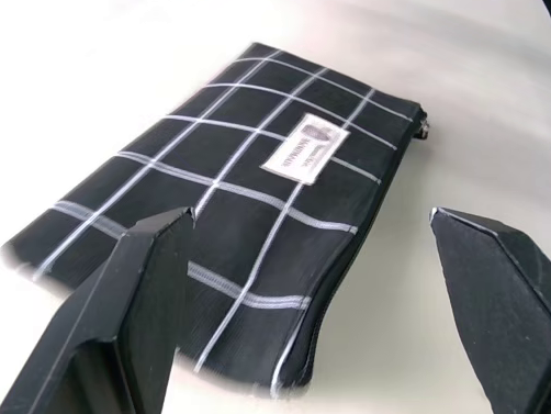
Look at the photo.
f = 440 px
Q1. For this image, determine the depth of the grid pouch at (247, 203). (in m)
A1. approximately 0.201 m

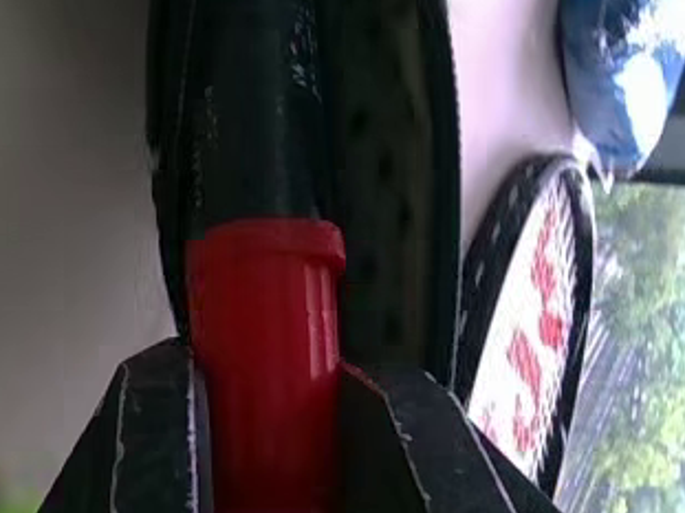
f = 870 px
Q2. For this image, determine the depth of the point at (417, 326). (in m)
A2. approximately 0.130 m

